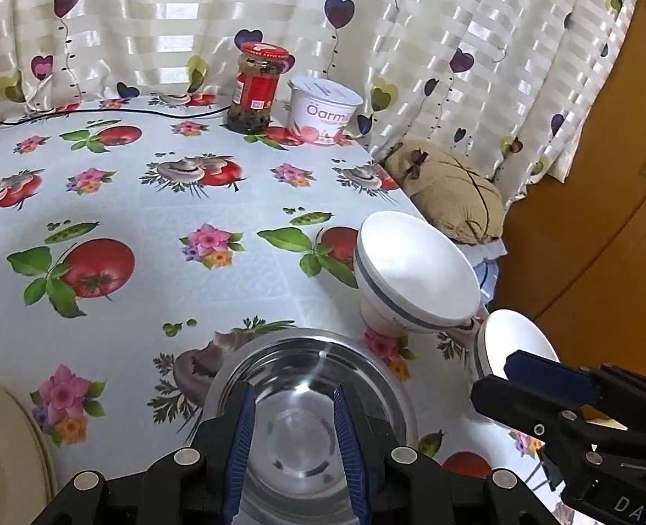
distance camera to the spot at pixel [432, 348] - 29.2 cm
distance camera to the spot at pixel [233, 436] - 8.1 cm
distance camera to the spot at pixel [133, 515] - 5.0 cm
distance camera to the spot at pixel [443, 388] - 26.6 cm
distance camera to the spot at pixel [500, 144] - 80.7 cm
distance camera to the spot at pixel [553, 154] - 74.0 cm
